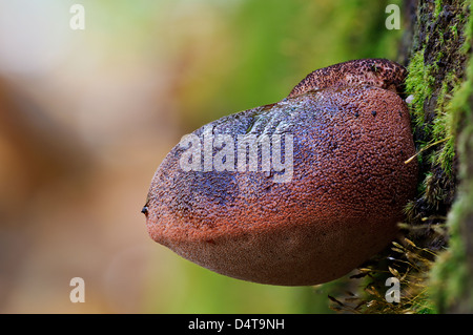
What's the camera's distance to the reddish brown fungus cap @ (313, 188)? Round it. 20 centimetres
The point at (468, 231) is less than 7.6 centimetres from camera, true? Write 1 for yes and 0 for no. 0
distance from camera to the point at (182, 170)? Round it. 22 centimetres
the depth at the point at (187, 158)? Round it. 22 centimetres
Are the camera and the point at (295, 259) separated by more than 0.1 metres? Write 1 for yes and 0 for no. 1
